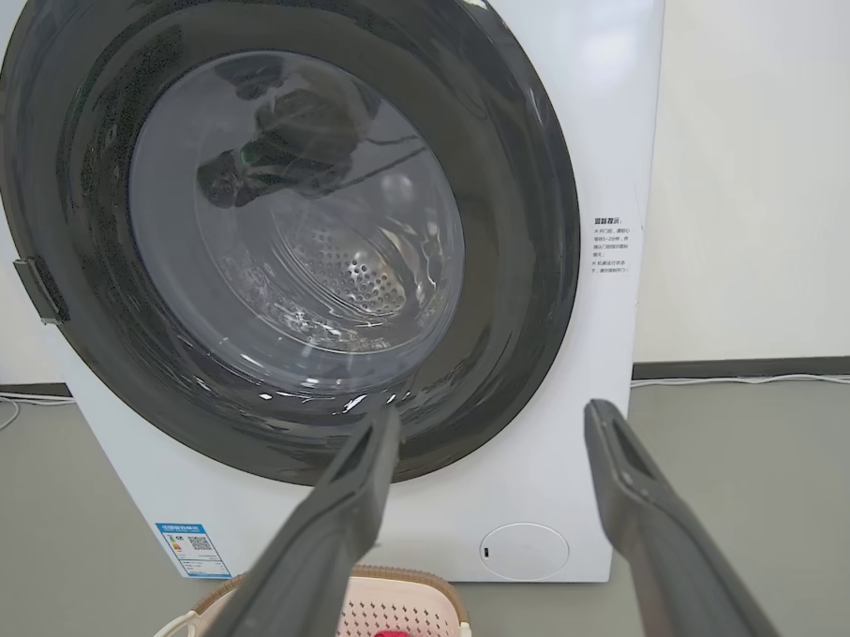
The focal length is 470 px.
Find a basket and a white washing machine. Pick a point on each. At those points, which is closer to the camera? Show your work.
Basket: pixel (403, 600), depth ≈ 48.3 cm
White washing machine: pixel (323, 181), depth ≈ 40.6 cm
Depths: 40.6 < 48.3
Closer: white washing machine
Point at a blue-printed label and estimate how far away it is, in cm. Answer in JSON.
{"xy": [186, 537], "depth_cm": 58.7}
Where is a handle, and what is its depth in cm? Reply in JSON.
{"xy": [186, 621], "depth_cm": 43.4}
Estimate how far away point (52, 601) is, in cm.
63.8
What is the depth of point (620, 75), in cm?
31.2
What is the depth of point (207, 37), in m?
0.314
